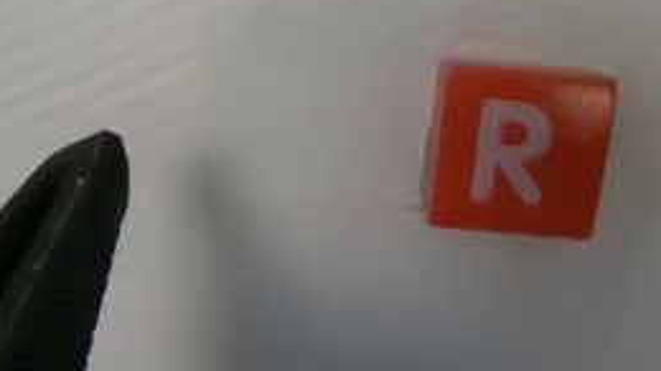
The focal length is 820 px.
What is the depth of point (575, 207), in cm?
14.3
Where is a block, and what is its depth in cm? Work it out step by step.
Position in the image: (522, 118)
Edges: (434, 141), (606, 157)
Size in pixels = √((606 − 434)² + (157 − 141)²) = 173 px
Actual size ≈ 3.0 cm
Distance = focal length × actual size / size in pixels = 820 × 3.0 / 173 = 14.2 cm
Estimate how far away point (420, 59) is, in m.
0.153
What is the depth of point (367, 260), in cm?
16.3
